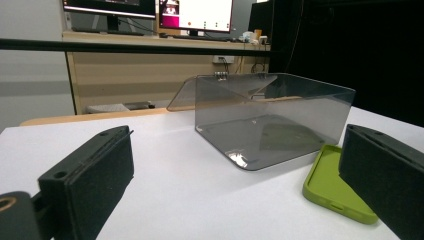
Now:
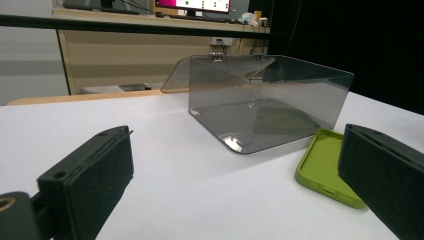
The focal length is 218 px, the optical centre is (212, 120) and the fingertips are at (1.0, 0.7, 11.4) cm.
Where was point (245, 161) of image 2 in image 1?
[252, 177]
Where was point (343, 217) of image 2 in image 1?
[354, 233]
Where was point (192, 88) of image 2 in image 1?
[198, 106]
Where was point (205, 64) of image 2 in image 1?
[210, 83]
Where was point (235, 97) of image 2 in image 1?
[240, 114]
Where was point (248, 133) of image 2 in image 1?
[254, 149]
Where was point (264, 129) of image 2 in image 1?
[269, 145]
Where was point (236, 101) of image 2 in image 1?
[241, 118]
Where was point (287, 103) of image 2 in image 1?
[291, 119]
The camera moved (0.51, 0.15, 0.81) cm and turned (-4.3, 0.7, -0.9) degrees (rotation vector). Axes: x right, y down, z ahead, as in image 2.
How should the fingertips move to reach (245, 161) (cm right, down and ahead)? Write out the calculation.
Match in image 1: (252, 177)
Lens distortion: small
Corrected for the turn = (252, 177) rotated by (4.3, -0.7, 0.9) degrees = (248, 160)
Shift in x = 248 − 245 = 3 px, too small to triangulate
Depth ≈ 27.4 cm
Right of the camera = (x − centre x) × depth ÷ focal length = (245 − 212) × 27.4 ÷ 218 = 4.1 cm
Down from the camera = (y − centre y) × depth ÷ focal length = (161 − 120) × 27.4 ÷ 218 = 5.2 cm
From the fingertips = (right, down, depth) − fingertips = (4.1, 5.2, 27.4) − (1.0, 0.7, 11.4) = (3.1, 4.5, 16.0) cm
Is that point where the fingertips would close? no
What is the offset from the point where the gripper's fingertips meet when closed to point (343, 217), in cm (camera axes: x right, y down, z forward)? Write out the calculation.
Match in image 1: (354, 233)
Lens distortion: small
Corrected for the turn = (354, 233) rotated by (4.3, -0.7, 0.9) degrees = (344, 214)
Shift in y = 214 − 217 = -3 px, too small to triangulate
Depth ≈ 20.5 cm
Right of the camera ≈ 12.5 cm
Down from the camera ≈ 9.3 cm
From the fingertips = (right, down, depth) − fingertips = (12.5, 9.3, 20.5) − (1.0, 0.7, 11.4) = (11.5, 8.6, 9.1) cm
Is that point where the fingertips would close? no
